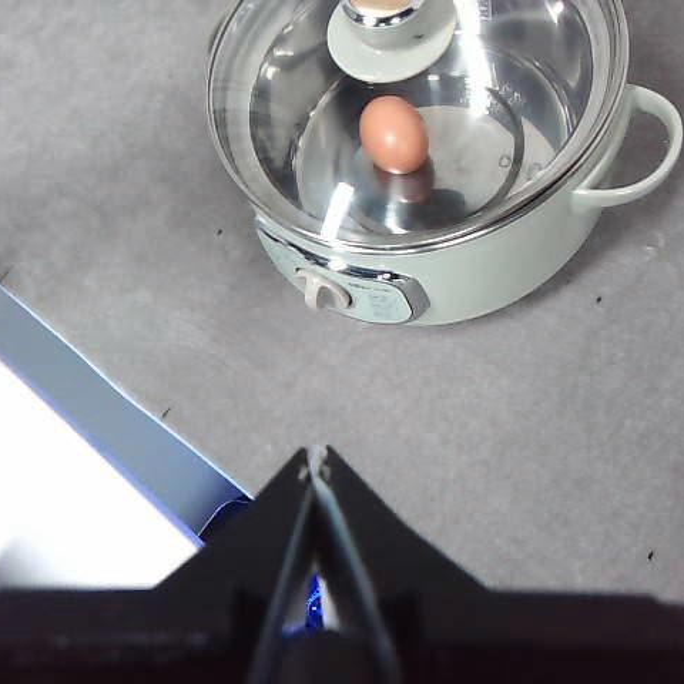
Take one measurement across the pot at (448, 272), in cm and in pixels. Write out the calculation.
Real size ≈ 25.0 cm
Edge pixels: (223, 163), (676, 163)
Size in pixels = 676 - 223 = 453 px
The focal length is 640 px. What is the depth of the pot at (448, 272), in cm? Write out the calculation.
Depth = focal length × real size / size in pixels = 640 × 25.0 / 453 = 35.3 cm
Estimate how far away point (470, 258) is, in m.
0.353
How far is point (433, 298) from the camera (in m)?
0.387
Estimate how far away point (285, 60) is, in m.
0.444
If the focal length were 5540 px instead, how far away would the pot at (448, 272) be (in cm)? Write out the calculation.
Depth = focal length × real size / size in pixels = 5540 × 25.0 / 453 = 305.7 cm
